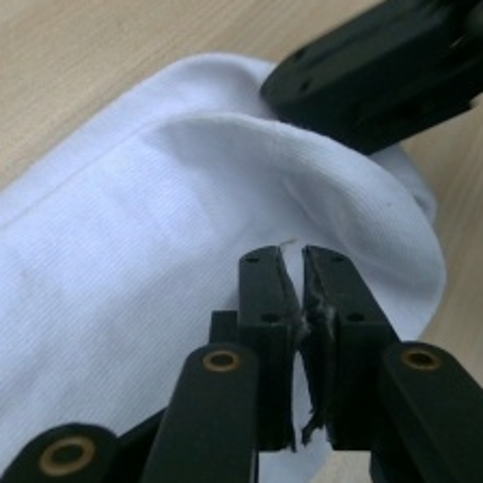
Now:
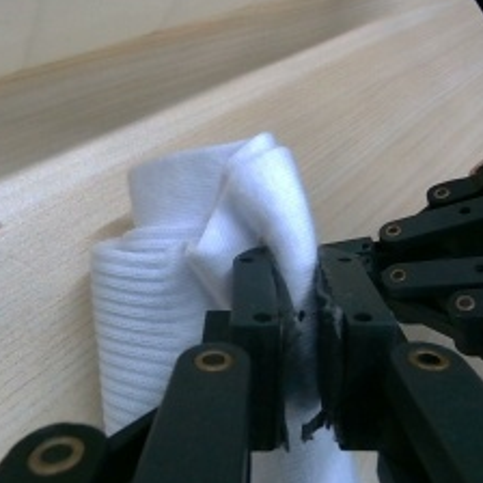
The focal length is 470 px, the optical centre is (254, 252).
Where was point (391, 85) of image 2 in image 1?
out of view
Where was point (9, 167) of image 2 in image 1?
out of view
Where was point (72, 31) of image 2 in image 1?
out of view
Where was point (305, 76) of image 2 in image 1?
out of view
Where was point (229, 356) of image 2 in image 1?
on the gripper
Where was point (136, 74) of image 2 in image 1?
out of view
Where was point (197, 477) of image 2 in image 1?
on the gripper
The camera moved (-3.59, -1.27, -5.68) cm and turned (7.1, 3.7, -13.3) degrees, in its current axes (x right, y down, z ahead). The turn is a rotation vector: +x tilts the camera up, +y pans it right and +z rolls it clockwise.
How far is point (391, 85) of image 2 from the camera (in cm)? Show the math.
Match in image 1: out of view, so can't triangulate
Depth ≈ 27.4 cm
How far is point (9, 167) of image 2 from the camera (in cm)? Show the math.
Match in image 1: out of view, so can't triangulate
Depth ≈ 14.6 cm
